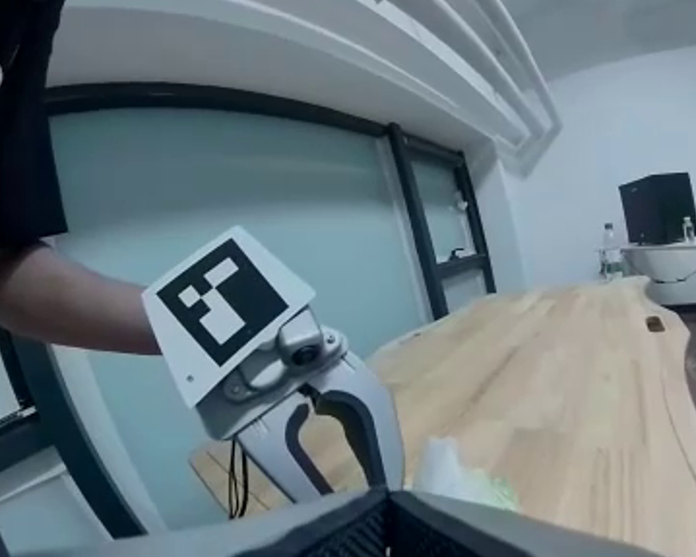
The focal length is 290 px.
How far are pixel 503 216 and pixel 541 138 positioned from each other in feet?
4.498

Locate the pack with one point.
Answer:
(470, 482)

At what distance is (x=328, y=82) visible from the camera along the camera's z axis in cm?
120.7

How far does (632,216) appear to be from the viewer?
173.3 centimetres

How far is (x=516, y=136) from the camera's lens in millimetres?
2702

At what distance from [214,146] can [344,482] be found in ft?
3.835

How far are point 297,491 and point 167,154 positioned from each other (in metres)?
1.130

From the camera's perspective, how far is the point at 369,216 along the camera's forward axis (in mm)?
1566

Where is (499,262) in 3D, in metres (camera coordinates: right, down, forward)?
(1.271, -0.171, 2.323)

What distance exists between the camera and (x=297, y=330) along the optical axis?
16.4cm

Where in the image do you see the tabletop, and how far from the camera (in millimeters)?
[590, 381], 324 millimeters

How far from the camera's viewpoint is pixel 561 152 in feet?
8.575

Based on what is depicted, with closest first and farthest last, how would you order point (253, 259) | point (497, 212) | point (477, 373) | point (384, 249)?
point (253, 259)
point (477, 373)
point (384, 249)
point (497, 212)

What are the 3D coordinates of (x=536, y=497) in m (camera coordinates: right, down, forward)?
(0.162, 0.184, 0.175)

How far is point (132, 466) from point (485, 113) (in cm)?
290.8

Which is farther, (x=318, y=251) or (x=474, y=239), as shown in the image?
(x=474, y=239)

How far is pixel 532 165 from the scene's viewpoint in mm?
2843

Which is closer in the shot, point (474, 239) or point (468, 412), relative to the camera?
point (468, 412)

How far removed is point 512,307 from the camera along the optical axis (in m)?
0.952
